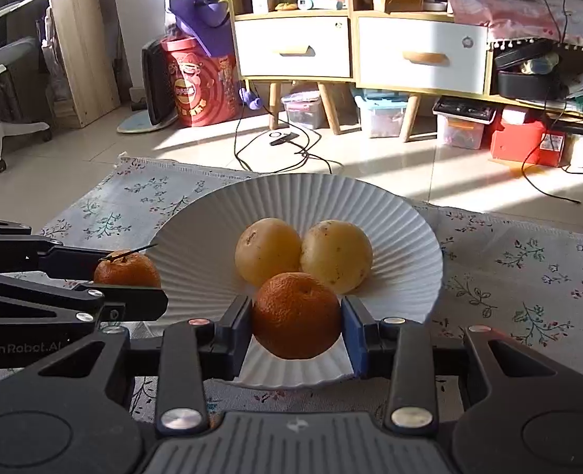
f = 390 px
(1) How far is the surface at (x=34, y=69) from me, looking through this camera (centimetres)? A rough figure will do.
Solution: The range from the camera to the surface at (x=34, y=69) is 141 cm.
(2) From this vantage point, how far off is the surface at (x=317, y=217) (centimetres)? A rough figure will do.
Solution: Seen from the camera, the surface at (x=317, y=217) lies at a depth of 31 cm.
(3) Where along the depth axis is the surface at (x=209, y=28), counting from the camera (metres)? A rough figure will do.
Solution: The estimated depth of the surface at (x=209, y=28) from the camera is 1.11 m.
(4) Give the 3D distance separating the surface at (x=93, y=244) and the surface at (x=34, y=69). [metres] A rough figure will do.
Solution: A string stretched from the surface at (x=93, y=244) to the surface at (x=34, y=69) would measure 1.67 m.
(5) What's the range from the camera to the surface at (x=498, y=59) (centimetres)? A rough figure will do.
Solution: From the lens, the surface at (x=498, y=59) is about 83 cm away.
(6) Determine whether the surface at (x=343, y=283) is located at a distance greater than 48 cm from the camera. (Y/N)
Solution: N.
